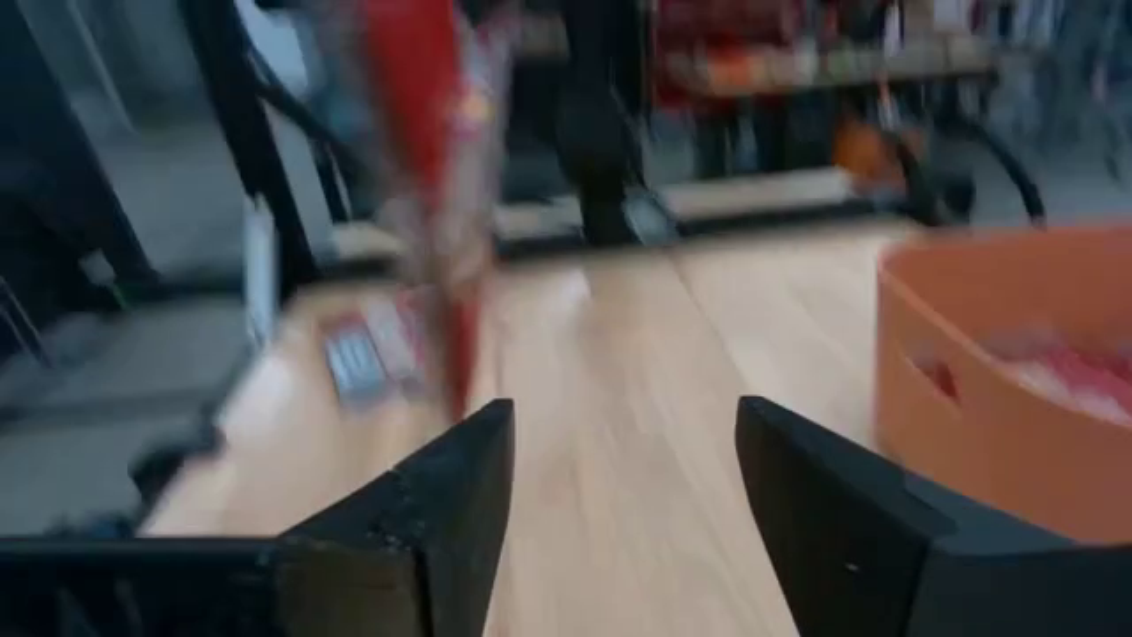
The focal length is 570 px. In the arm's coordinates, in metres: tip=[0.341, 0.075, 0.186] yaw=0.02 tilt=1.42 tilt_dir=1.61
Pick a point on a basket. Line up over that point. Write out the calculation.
Basket: at (1003, 443)
Spot straight below the gripper: below the image
Error right in the image: about 0.164 m
Error up in the image: about 0.102 m
Image right, in the arm's axes = (cos(yaw), sin(yaw)) = (cos(0.02), sin(0.02)) = (1.000, 0.020)
Image up, in the arm's axes = (-sin(yaw), cos(yaw)) = (-0.020, 1.000)
Move = error right * image right + error up * image up = 0.164 * (1.000, 0.020) + 0.102 * (-0.020, 1.000) = (0.162, 0.105) m
Target = tip + move = (0.341, 0.075) + (0.162, 0.105) = (0.503, 0.180) m
Distance to move = sqrt(0.162^2 + 0.105^2) = 0.193 m
Already lined up (within 0.02 m)? 0.193 >= 0.02, so no
